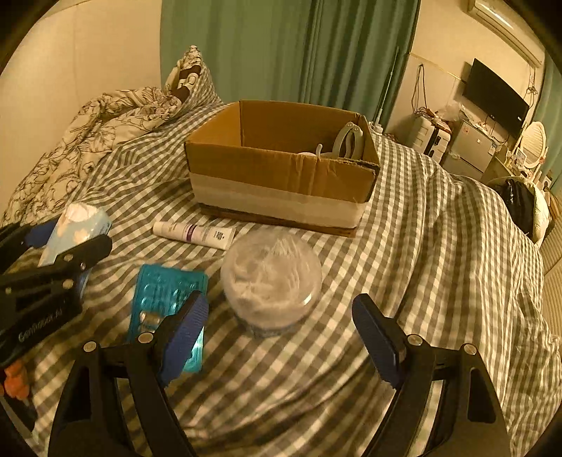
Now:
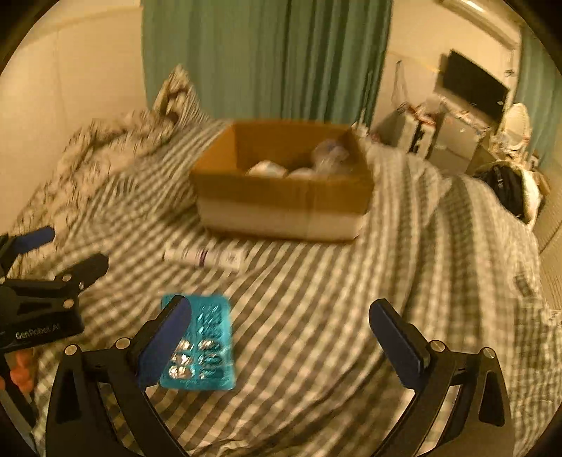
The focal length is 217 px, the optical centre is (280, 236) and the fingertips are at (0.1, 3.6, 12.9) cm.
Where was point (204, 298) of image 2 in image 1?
[184, 273]
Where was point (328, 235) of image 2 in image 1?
[324, 223]
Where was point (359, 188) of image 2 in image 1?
[360, 172]
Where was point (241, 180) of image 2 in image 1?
[234, 152]
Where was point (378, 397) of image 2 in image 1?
[353, 402]
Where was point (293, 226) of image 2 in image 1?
[287, 210]
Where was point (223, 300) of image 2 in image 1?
[204, 278]
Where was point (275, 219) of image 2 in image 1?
[269, 200]
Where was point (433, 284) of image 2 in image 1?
[431, 288]
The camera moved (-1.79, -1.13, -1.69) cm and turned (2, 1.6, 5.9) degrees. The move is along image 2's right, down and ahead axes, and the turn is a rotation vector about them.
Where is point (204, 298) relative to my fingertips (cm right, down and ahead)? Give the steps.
In image 1: (184, 273)
Lens distortion: too large to triangulate
Estimated depth ≈ 20.8 cm
Right of the camera ≈ -7.8 cm
Down from the camera ≈ 6.4 cm
From the fingertips = (right, down, depth) - fingertips = (-7.8, 6.4, 20.8) - (0.1, 3.6, 12.9) = (-7.9, 2.8, 7.9) cm
Between the fingers? no
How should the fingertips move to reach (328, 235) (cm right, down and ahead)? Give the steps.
In image 1: (324, 223)
Lens distortion: small
Without the rotation = (324, 223) rotated by (-2, -1.6, -5.9) degrees = (316, 227)
Parallax in x = 316 - 328 = -12 px
Pixels from centre = 316 - 280 = 36 px
Depth = (focal length * move right - pixels from centre * move ahead) / parallax = (217 * (-1.79) - 36 * (-1.69)) / (-12) = (-388.43 - (-60.84)) / (-12) = -327.59 / (-12) = 27.3 cm
Right of the camera = (x - centre x) * depth / focal length = (328 - 280) * 27.3 / 217 = 6.0 cm
Down from the camera = (y - centre y) * depth / focal length = (235 - 236) * 27.3 / 217 = -0.1 cm
From the fingertips = (right, down, depth) - fingertips = (6.0, -0.1, 27.3) - (0.1, 3.6, 12.9) = (5.9, -3.7, 14.4) cm
Between the fingers? no
